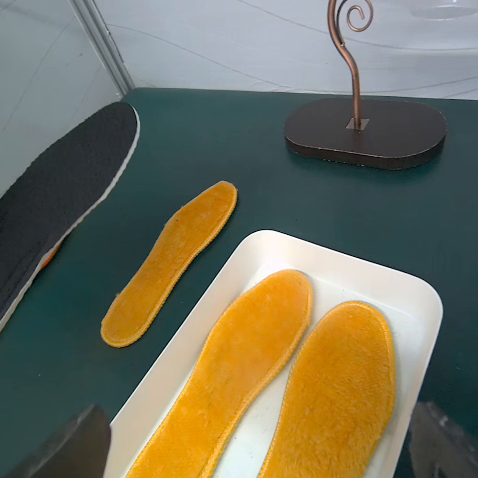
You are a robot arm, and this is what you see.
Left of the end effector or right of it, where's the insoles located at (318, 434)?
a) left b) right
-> b) right
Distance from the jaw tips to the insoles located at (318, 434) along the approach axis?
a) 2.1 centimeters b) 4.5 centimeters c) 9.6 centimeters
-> c) 9.6 centimeters
